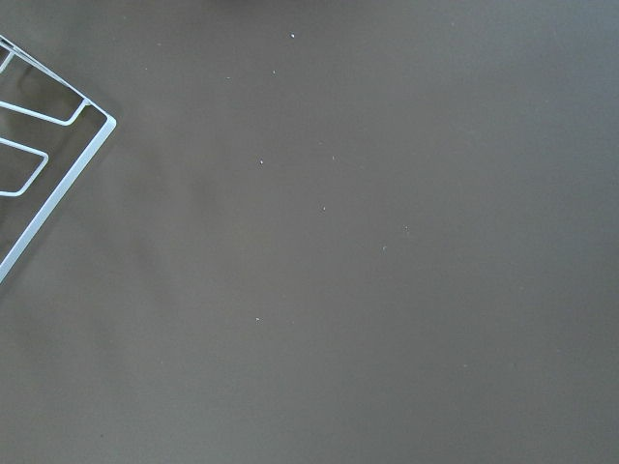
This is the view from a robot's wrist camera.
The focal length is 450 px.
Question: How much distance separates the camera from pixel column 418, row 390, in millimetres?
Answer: 370

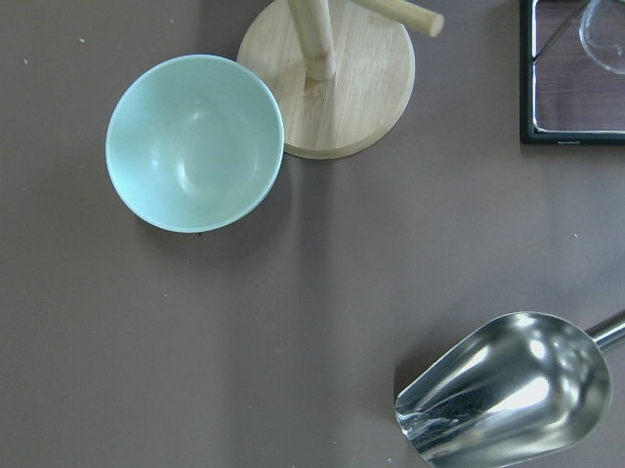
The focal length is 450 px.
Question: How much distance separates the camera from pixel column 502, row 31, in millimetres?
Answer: 373

